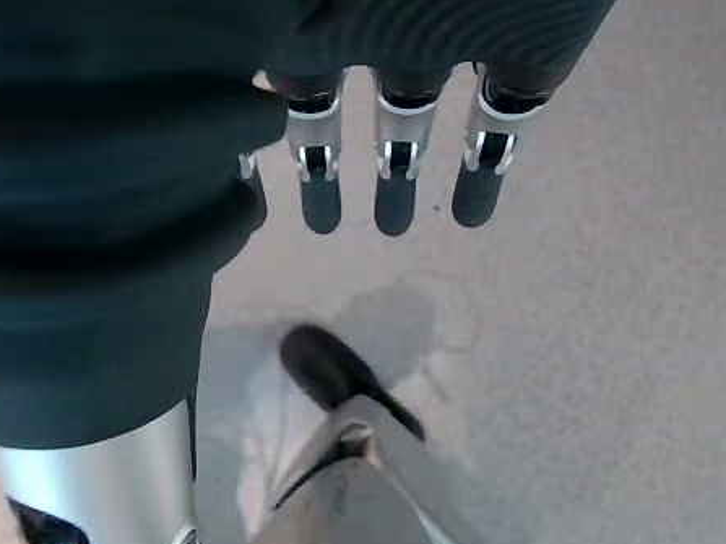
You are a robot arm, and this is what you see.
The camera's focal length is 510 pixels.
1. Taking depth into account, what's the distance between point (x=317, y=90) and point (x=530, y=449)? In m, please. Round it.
Estimated: 0.51 m.
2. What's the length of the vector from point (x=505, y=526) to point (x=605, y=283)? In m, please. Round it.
0.29 m or so.
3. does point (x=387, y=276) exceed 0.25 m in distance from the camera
yes
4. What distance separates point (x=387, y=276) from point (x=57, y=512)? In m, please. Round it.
Estimated: 0.51 m.
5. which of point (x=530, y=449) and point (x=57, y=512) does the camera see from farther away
That's point (x=530, y=449).
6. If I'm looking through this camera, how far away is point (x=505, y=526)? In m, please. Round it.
Point (x=505, y=526) sits about 0.54 m away.
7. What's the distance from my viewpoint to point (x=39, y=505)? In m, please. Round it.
0.09 m, roughly.
